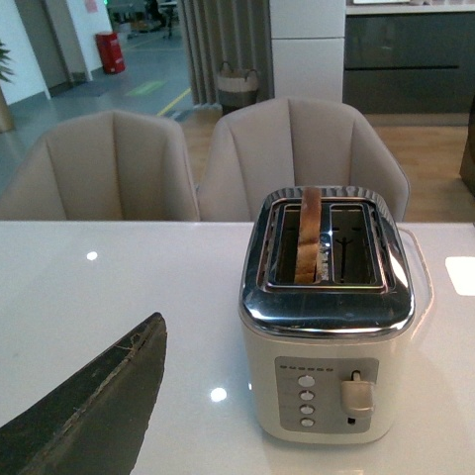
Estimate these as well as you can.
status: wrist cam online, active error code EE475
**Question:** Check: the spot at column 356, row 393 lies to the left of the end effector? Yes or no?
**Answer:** no

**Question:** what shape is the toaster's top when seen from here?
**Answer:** It's a rectangle with rounded corners.

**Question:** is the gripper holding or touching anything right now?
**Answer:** nothing that I can see

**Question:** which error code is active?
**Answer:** EE475

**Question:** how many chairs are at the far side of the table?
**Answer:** There are two chairs at the far side of the table.

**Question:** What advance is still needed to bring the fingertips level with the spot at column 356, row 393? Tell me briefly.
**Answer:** Close to 145 millimetres.

